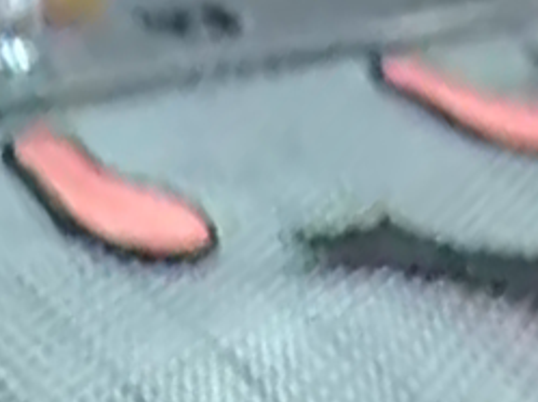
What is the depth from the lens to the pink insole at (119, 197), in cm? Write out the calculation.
Opposite edges: (5, 147), (211, 253)
Actual size parallel to the image plane: about 15.9 cm
Size in pixels = sqrt((211 - 5)^2 + (253 - 147)^2) = 232 px
Focal length: about 1560 px
Depth = focal length * actual size / size in pixels = 1560 * 15.9 / 232 = 106.9 cm
